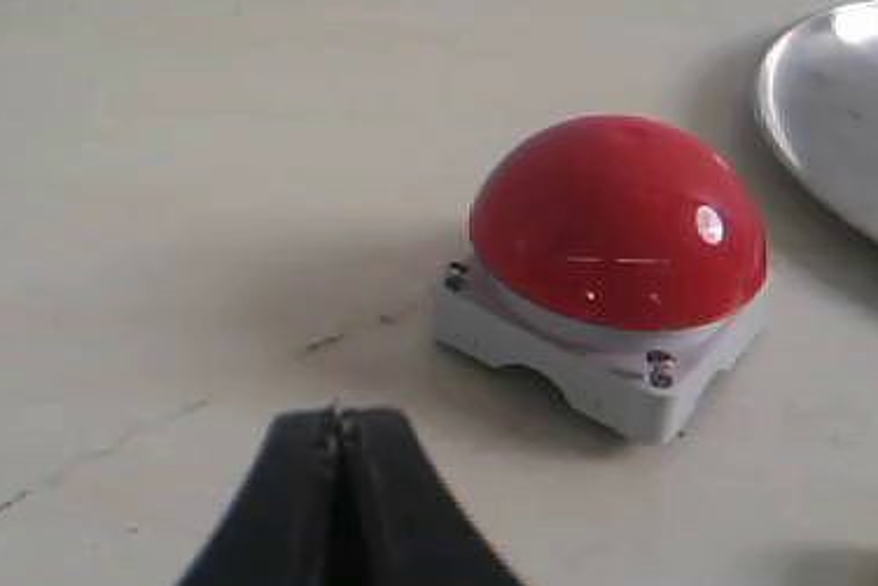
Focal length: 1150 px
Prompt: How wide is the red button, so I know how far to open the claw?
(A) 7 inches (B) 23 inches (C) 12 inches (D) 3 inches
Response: D

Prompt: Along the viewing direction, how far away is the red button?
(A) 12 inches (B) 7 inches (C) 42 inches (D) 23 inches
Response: A

